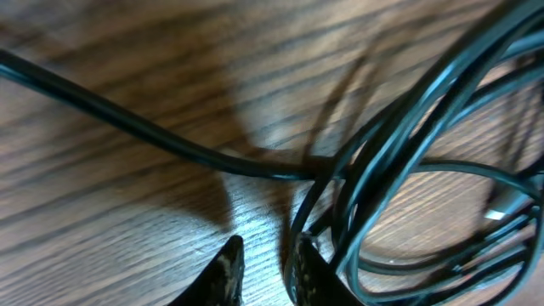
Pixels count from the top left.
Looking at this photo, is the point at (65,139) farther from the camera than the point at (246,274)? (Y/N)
N

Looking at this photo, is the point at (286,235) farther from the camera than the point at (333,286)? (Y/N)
Y

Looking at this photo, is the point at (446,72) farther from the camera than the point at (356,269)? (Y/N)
N

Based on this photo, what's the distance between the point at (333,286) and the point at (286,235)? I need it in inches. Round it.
2

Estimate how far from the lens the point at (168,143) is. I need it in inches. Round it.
3

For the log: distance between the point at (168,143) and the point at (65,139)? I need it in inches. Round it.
1

